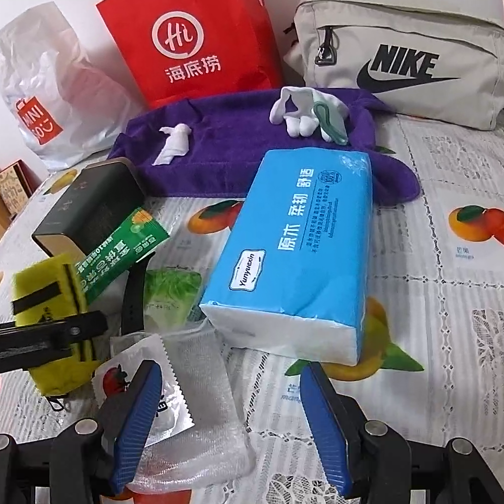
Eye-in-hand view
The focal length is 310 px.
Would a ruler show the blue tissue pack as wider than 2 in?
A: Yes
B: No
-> A: Yes
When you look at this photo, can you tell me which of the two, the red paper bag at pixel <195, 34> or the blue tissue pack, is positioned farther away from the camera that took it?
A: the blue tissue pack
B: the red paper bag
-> B: the red paper bag
